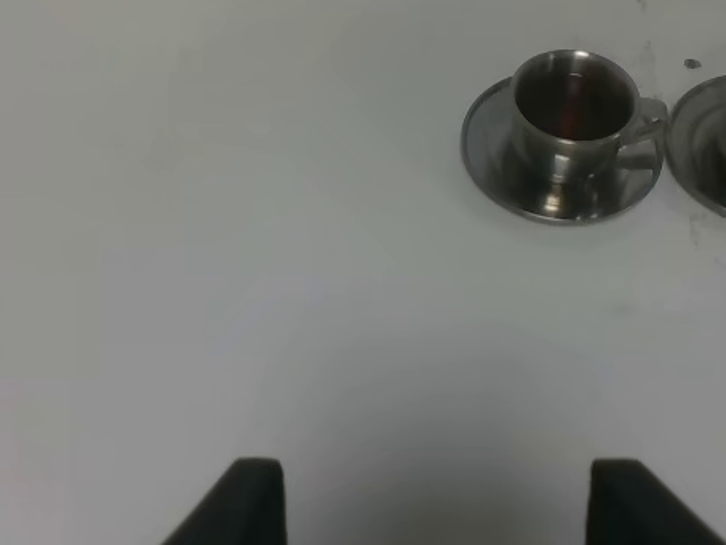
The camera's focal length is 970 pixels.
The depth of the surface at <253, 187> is 0.436 metres.
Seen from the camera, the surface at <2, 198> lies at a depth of 0.434 metres.
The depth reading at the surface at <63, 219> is 0.426 metres.
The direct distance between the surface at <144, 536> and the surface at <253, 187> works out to 0.160 metres.
